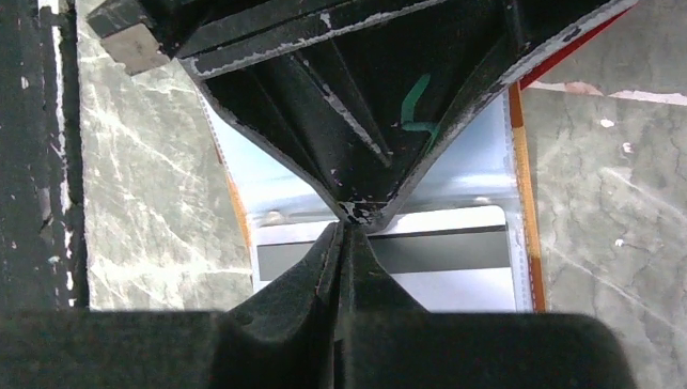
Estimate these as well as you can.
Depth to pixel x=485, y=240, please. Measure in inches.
Around 6 inches.
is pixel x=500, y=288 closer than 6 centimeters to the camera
No.
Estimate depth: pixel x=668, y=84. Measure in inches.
Around 5 inches.
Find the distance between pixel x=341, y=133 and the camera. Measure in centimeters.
Around 12 centimeters.
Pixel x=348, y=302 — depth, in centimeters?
Around 8 centimeters.
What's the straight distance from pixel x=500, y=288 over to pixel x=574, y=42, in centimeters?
Around 8 centimeters.
